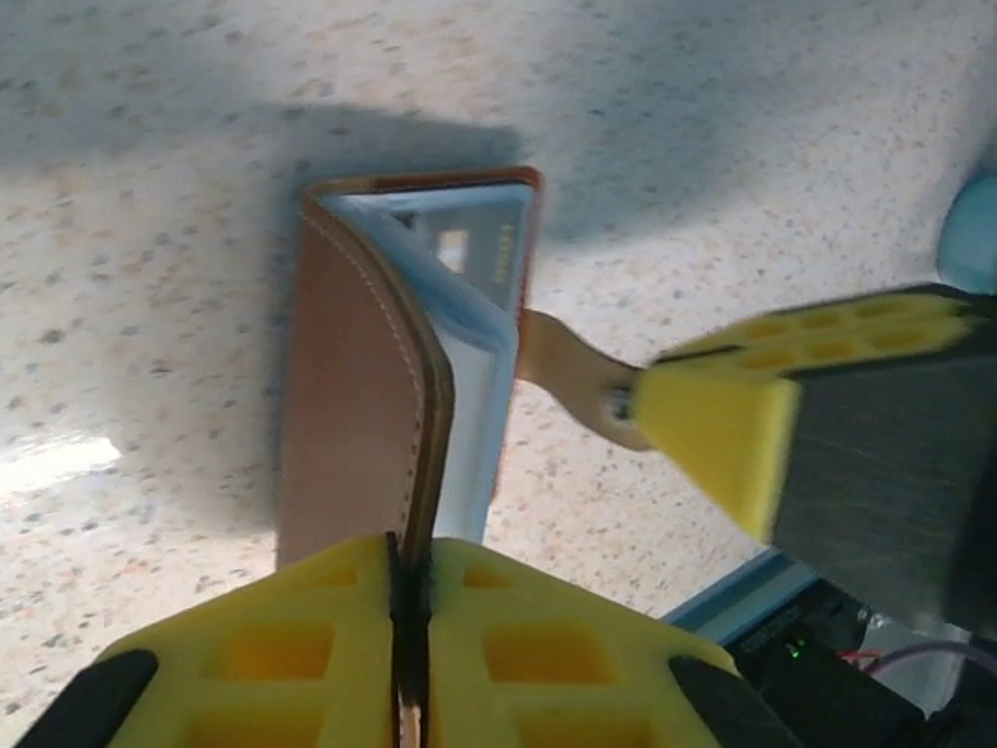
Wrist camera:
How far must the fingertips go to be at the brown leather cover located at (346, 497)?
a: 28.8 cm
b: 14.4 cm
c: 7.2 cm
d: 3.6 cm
d
